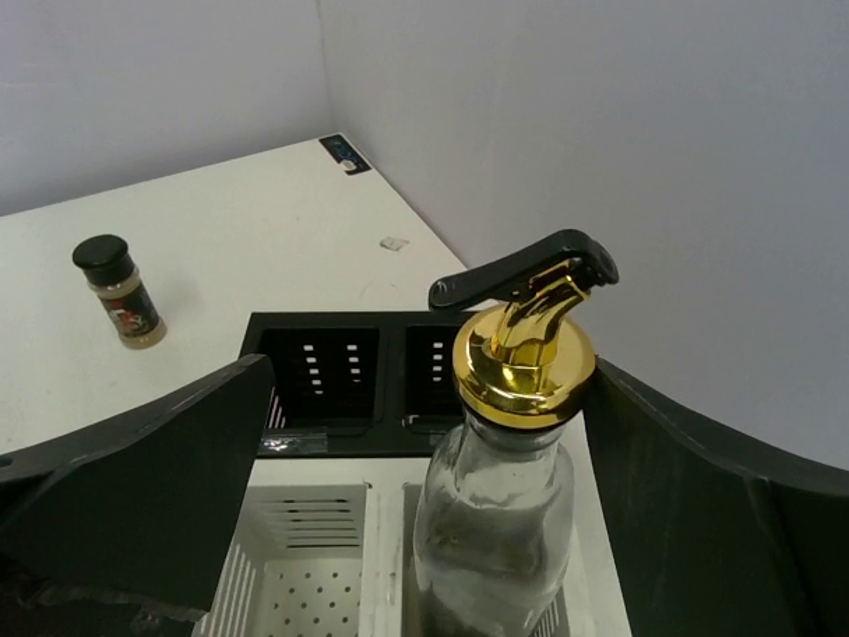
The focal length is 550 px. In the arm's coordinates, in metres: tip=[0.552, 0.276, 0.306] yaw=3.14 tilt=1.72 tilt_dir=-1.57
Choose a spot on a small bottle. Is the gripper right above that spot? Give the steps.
Small bottle: at (104, 259)
Spot straight below the gripper: (415, 589)
Offset right in the picture ≈ -0.261 m
Offset up in the picture ≈ 0.250 m
Picture right, in the arm's axes = (cos(yaw), sin(yaw)) = (cos(3.14), sin(3.14)) = (-1.000, 0.002)
Picture up, in the arm's axes = (-sin(yaw), cos(yaw)) = (-0.002, -1.000)
Move = offset right · picture right + offset up · picture up = -0.261 · (-1.000, 0.002) + 0.250 · (-0.002, -1.000) = (0.261, -0.251) m
Target = tip + move = (0.552, 0.276) + (0.261, -0.251) = (0.813, 0.025) m
Length of the move = √(0.261² + (-0.251)²) = 0.362 m
Lined up (within 0.02 m)? 0.362 ≥ 0.02, so no
